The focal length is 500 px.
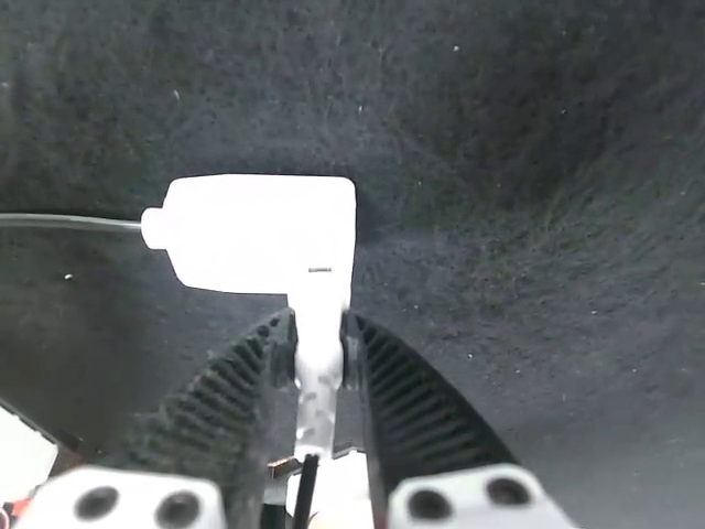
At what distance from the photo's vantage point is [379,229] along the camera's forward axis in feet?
0.477

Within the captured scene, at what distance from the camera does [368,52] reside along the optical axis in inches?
4.26

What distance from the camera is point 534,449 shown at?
0.810ft

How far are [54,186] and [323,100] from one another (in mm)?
79

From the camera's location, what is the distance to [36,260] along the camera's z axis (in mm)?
157

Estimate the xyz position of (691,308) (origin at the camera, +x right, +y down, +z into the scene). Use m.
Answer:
(0.115, 0.017, 0.167)

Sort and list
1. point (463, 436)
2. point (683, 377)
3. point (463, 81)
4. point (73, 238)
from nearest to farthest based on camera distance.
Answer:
point (463, 436) → point (463, 81) → point (73, 238) → point (683, 377)

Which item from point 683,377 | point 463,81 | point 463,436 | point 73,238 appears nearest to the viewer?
point 463,436

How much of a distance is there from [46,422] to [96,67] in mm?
193

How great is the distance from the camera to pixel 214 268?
5.22 inches

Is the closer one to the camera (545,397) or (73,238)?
(73,238)

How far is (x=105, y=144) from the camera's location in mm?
126

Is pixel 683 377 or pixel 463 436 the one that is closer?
pixel 463 436

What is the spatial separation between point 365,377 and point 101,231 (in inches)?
3.64

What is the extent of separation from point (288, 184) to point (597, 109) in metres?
0.076

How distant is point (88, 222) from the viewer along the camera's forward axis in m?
0.145

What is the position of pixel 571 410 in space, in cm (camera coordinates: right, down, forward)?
(9.8, 6.7, 21.9)

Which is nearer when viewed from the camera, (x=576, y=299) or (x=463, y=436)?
(x=463, y=436)

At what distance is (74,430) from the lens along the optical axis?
24.1cm

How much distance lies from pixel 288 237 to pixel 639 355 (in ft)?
0.477

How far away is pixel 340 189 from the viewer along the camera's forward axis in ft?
0.415

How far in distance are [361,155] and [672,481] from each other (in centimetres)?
27.0

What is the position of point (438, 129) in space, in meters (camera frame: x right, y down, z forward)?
(0.023, -0.031, 0.122)
